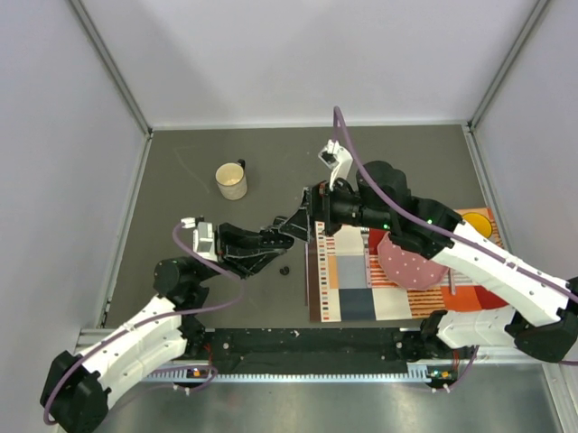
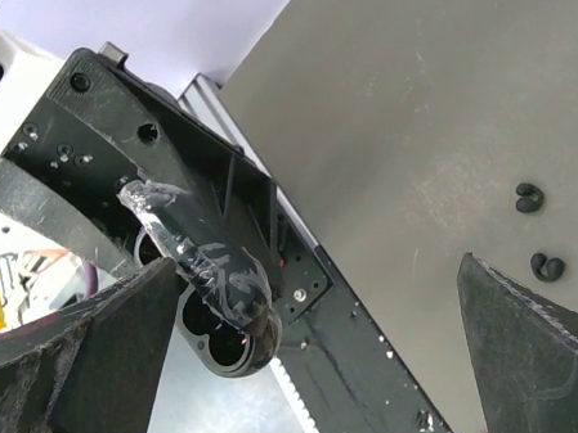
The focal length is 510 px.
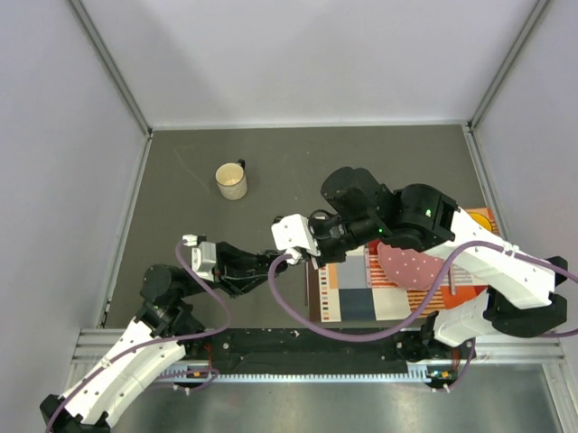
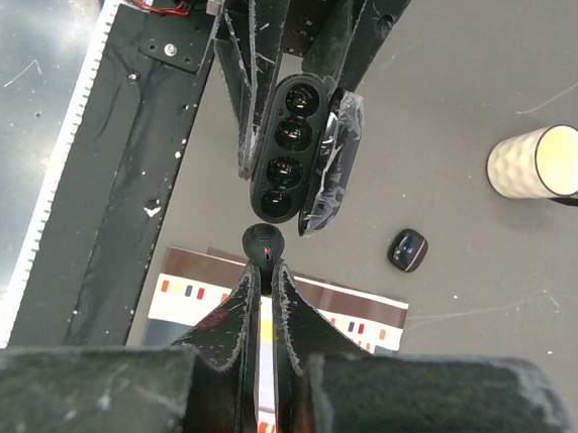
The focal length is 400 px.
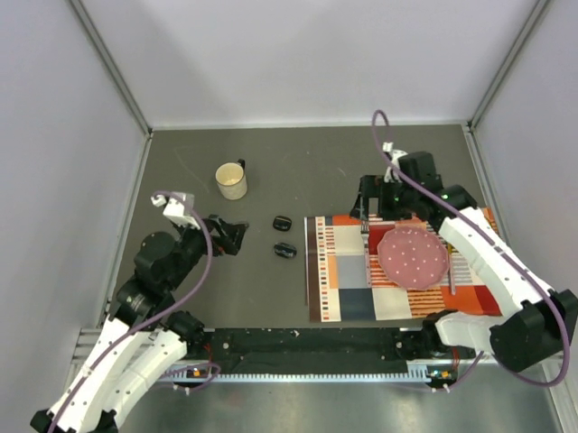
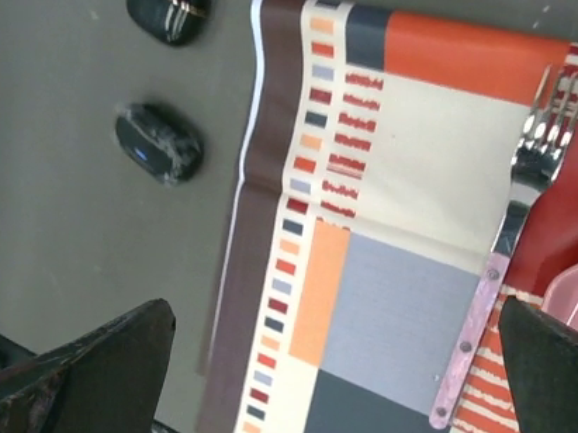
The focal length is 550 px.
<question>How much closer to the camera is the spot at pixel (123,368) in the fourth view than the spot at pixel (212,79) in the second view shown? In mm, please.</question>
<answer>744mm</answer>
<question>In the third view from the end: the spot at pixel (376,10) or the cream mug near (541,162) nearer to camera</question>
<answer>the spot at pixel (376,10)</answer>
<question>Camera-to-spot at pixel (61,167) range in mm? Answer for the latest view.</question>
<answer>approx. 444mm</answer>
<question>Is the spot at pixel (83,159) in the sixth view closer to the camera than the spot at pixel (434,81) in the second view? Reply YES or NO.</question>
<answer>YES</answer>
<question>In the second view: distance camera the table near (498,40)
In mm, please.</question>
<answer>approx. 474mm</answer>
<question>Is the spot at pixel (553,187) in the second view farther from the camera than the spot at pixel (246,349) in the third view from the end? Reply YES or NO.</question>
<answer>YES</answer>
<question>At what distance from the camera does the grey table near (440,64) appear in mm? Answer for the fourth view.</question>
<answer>approx. 547mm</answer>
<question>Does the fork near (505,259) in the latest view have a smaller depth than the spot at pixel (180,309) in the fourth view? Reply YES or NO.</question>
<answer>YES</answer>
